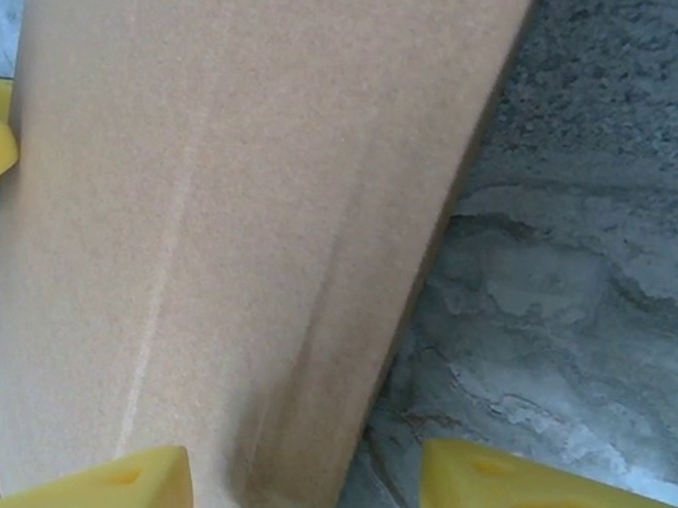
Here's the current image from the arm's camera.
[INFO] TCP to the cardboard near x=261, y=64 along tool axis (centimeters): 4
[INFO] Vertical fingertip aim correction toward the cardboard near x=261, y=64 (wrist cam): up
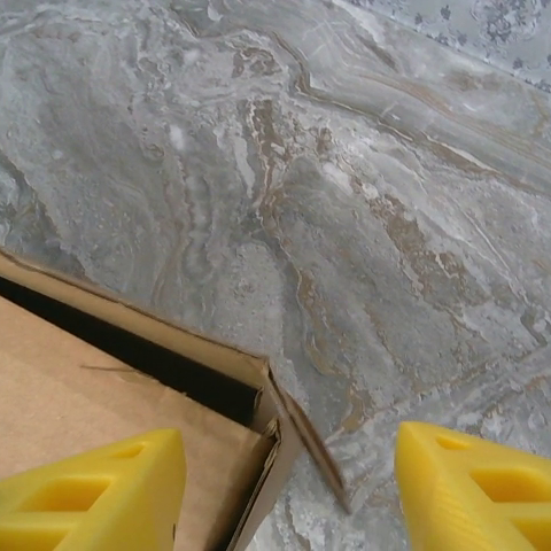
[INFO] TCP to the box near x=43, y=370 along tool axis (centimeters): 5
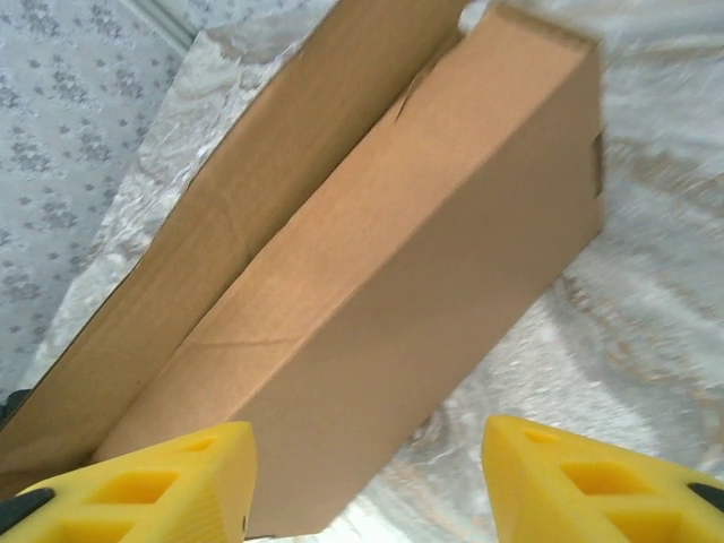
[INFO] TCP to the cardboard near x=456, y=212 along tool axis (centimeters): 9
